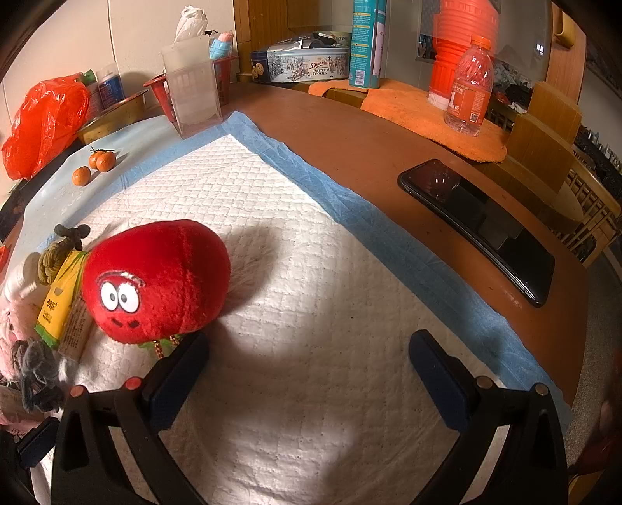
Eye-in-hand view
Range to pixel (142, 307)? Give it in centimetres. approximately 6.6 centimetres
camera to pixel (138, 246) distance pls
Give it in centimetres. approximately 6.8 centimetres
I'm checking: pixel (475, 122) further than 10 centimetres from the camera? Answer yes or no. yes
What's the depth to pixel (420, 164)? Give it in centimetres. approximately 19.8 centimetres
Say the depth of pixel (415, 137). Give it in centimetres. approximately 25.4 centimetres
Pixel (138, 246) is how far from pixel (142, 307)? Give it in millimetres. approximately 21 millimetres
